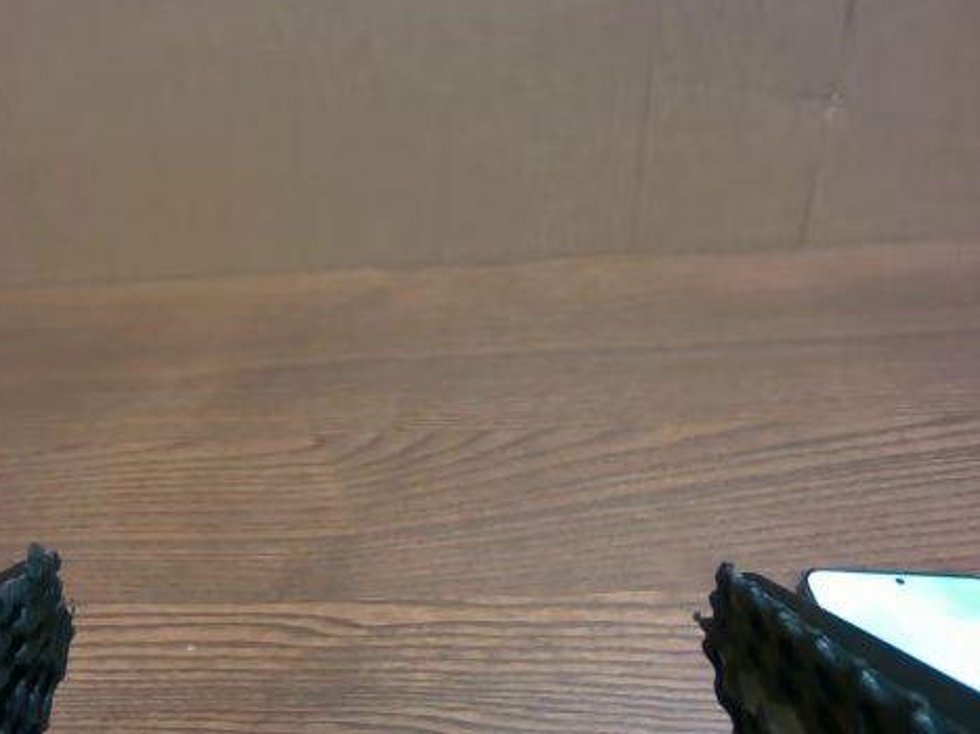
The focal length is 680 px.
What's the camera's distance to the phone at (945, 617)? around 0.259 m
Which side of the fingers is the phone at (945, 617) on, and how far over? 0.212 m right
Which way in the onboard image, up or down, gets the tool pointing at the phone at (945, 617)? down
